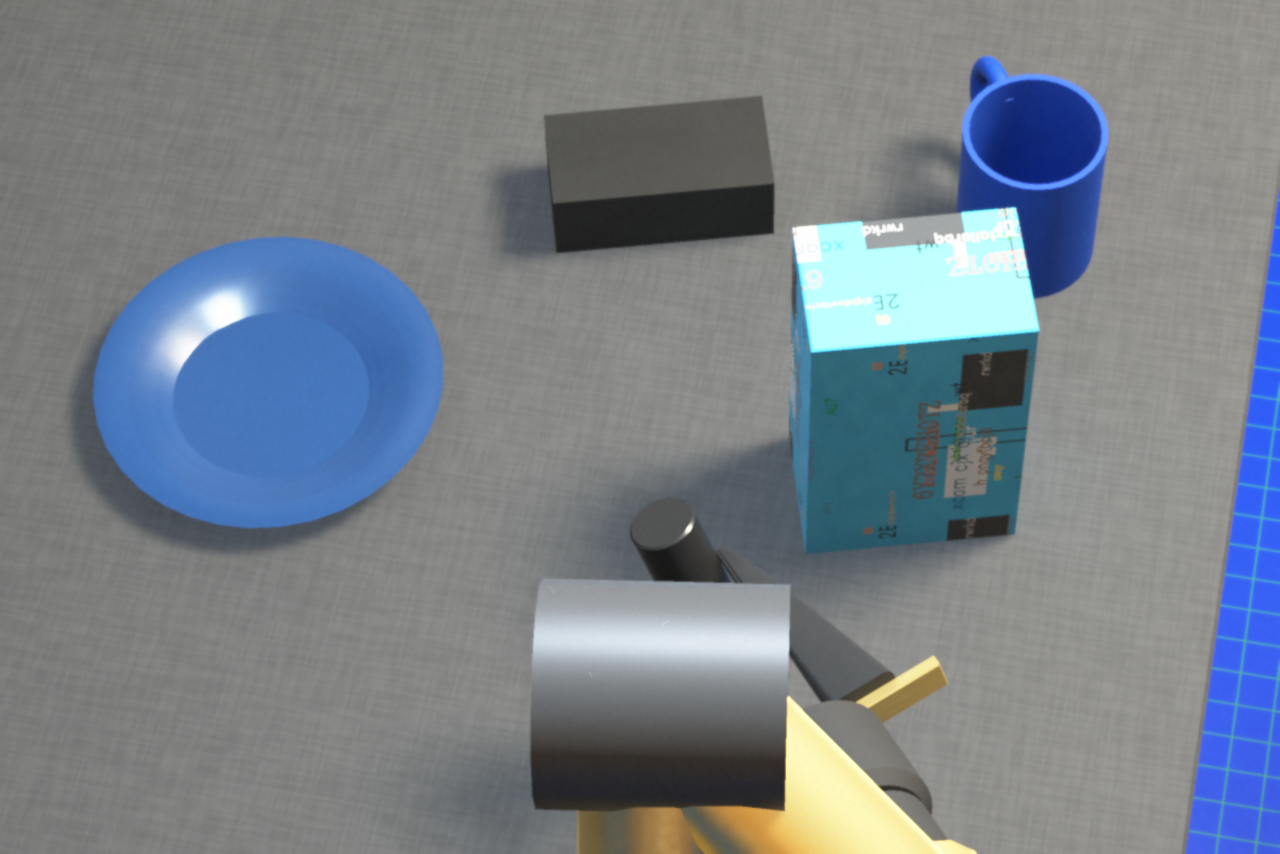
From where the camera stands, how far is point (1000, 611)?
1722 millimetres

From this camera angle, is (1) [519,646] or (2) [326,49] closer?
(1) [519,646]

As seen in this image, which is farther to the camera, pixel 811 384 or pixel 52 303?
pixel 52 303

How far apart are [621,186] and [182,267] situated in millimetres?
216

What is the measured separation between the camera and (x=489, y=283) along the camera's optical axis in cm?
182.9

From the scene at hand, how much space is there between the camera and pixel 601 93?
1.892m

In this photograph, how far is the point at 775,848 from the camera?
51.58 inches

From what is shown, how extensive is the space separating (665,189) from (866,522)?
0.661 ft

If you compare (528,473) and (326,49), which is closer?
(528,473)

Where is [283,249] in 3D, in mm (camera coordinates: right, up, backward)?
(-173, 86, -1824)

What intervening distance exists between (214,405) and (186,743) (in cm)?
18.0

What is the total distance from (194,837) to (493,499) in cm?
21.8

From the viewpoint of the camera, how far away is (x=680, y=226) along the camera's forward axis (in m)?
1.829

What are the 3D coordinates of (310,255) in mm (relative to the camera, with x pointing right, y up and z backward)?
(-160, 83, -1822)

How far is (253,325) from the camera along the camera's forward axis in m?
1.813

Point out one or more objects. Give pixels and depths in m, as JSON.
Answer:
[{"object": "block", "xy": [660, 174], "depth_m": 1.812}, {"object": "plate", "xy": [268, 382], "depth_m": 1.795}]

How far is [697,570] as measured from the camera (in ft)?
5.169

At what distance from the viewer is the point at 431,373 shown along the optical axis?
1782mm
